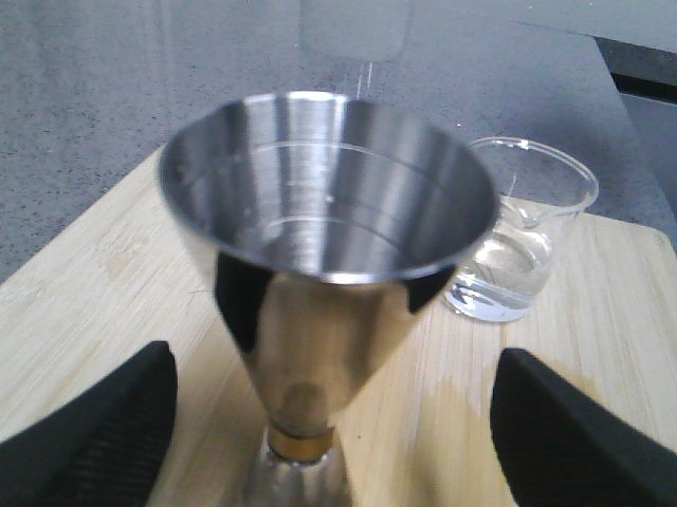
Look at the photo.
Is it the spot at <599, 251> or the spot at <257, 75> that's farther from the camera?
The spot at <257, 75>.

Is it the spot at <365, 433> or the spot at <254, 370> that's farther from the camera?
The spot at <365, 433>.

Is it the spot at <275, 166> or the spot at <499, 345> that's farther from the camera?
The spot at <499, 345>.

